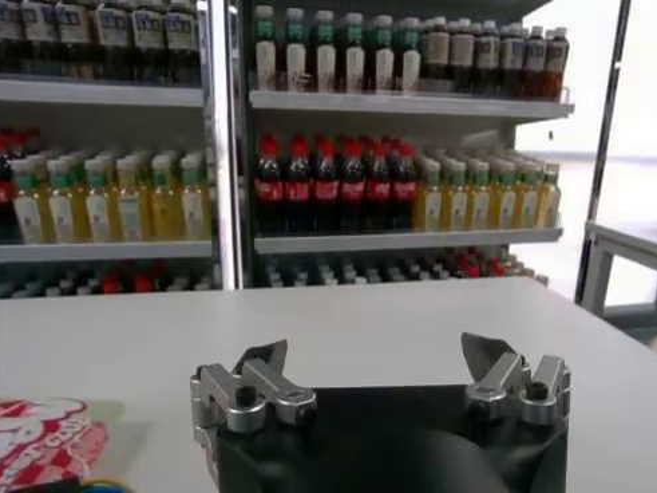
the point at column 416, row 90 distance from lens (millimetres): 1152
the point at column 390, row 257 depth from viewpoint (millimetres): 1441
the point at column 498, row 129 distance to camera (millimetres): 1520
the point at column 339, row 312 depth (millimetres): 559
the point at column 390, row 257 ↔ the point at column 305, row 330 distance (millimetres): 960
